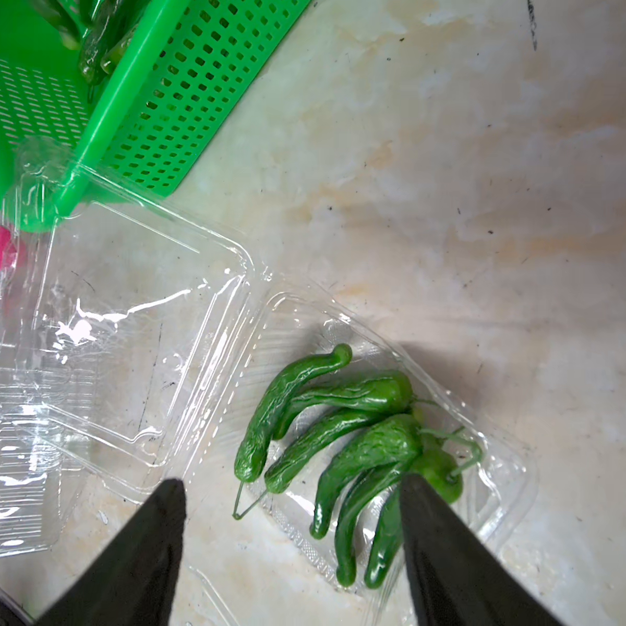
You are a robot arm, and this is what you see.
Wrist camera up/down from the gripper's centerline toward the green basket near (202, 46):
up
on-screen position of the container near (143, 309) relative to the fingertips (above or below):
above
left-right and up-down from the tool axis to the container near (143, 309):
left by 13cm, down by 5cm
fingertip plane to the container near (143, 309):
21cm
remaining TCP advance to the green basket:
16cm
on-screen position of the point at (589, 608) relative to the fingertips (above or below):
below
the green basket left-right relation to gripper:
left
